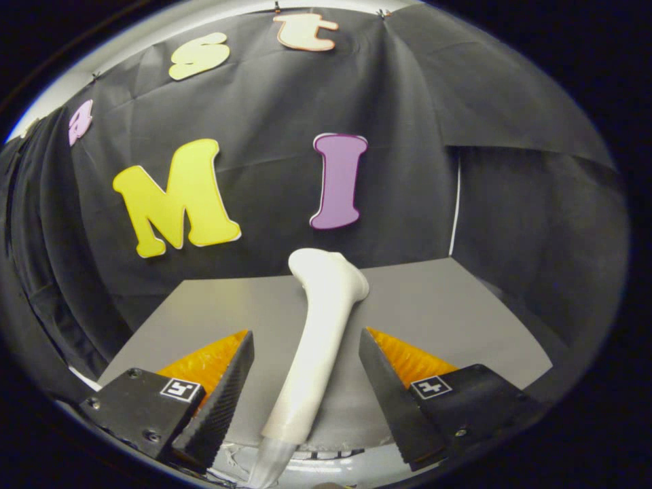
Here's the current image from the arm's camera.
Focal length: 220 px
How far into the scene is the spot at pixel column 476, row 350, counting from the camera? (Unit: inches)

6.2

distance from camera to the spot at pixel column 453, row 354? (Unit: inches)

6.4

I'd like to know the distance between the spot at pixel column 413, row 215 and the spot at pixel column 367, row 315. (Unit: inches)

16.4

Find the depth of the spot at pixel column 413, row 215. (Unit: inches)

22.3

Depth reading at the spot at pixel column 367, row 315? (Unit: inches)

9.8

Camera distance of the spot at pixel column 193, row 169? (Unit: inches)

17.5

